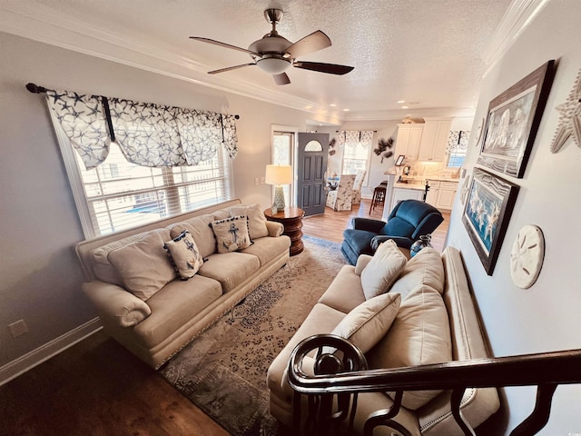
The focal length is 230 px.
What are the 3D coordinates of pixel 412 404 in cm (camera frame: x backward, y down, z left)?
(-101, 82, -54)

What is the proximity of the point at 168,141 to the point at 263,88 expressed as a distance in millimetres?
1883

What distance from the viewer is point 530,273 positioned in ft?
2.77

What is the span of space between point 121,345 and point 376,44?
3.61 metres

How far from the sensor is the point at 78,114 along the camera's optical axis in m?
1.96

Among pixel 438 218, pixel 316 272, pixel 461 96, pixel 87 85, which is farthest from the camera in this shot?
pixel 461 96

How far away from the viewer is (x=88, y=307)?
2.24 metres

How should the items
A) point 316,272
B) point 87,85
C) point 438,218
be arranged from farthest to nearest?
1. point 316,272
2. point 438,218
3. point 87,85

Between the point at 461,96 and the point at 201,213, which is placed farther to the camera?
the point at 461,96

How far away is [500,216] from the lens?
1.17 m

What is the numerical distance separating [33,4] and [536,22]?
3184 mm

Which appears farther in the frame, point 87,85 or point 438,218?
point 438,218

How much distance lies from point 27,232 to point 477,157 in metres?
3.91

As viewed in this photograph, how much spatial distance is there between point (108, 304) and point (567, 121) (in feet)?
8.84

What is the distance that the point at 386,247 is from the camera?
2.10 m

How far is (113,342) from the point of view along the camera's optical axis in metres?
2.14

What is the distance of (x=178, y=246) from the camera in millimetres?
2270

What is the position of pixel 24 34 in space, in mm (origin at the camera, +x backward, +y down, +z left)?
(-1660, -1326, 1922)

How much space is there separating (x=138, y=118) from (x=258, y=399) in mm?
2761

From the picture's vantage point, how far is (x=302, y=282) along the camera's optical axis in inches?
121

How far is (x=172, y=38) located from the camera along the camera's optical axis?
2.15m

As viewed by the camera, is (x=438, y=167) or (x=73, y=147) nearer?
(x=73, y=147)

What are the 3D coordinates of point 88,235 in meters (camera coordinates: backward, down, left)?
(-2.19, 0.17, 1.92)
